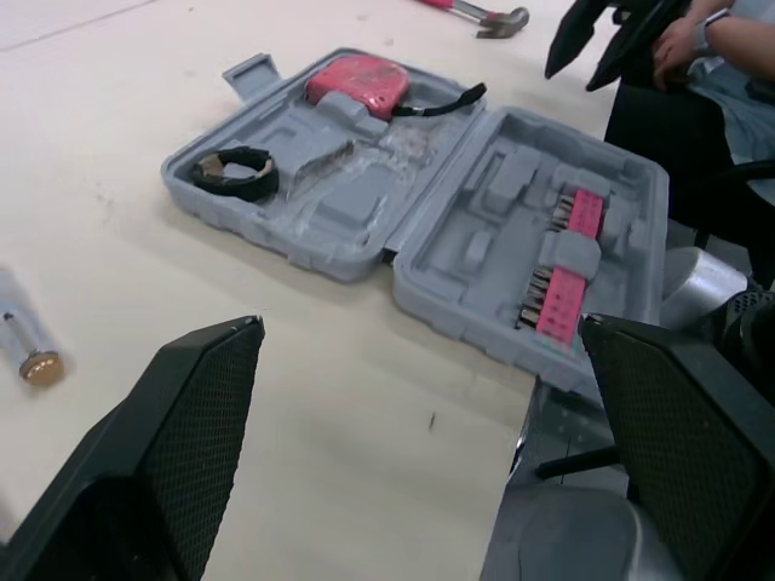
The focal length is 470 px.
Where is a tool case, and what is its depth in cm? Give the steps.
Pixel: (453, 194)
Endpoints: (238, 109), (659, 299)
Apparent size = sqrt((659 - 238)^2 + (299 - 109)^2) = 462 px
Physical size ≈ 24.9 cm
Depth = focal length * physical size / apparent size = 470 * 24.9 / 462 = 25.3 cm
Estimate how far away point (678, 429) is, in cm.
7.0
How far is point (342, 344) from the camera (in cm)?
20.6
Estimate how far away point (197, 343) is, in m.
0.078
